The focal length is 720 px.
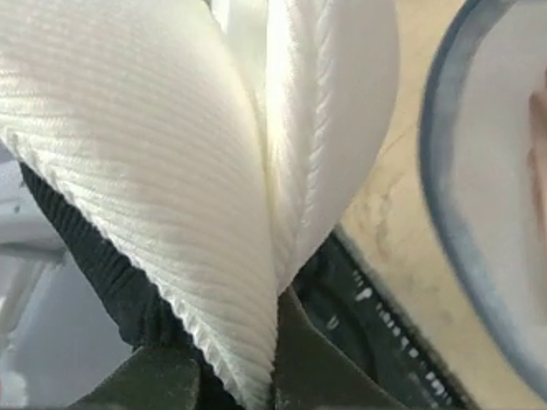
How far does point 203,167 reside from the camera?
10.0cm

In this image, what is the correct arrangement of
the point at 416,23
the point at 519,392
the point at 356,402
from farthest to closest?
1. the point at 416,23
2. the point at 519,392
3. the point at 356,402

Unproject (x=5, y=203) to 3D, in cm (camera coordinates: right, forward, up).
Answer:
(-18.6, 49.1, 0.1)

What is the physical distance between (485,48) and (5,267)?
3.213 ft

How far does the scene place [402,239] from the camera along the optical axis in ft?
1.412

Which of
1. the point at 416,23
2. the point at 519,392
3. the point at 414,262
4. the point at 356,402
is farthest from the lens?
the point at 416,23

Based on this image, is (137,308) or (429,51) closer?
(137,308)

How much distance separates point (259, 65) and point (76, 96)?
0.120 ft

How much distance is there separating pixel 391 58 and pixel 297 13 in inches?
0.93

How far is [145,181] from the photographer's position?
93mm

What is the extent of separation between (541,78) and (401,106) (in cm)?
16.4

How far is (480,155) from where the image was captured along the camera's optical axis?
26.4cm

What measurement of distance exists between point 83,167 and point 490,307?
20.0 cm

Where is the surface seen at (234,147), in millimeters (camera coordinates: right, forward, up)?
(-6, 107, 9)

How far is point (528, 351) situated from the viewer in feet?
0.856

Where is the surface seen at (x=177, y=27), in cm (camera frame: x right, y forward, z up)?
(-1.5, 11.0, 2.8)

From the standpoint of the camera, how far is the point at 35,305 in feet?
2.865

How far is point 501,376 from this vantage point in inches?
14.19

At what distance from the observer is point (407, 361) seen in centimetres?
40.6

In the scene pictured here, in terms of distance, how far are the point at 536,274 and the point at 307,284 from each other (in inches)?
8.69

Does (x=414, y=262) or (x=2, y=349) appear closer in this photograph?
(x=414, y=262)

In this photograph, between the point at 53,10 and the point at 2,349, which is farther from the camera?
the point at 2,349

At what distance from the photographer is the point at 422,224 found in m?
0.419
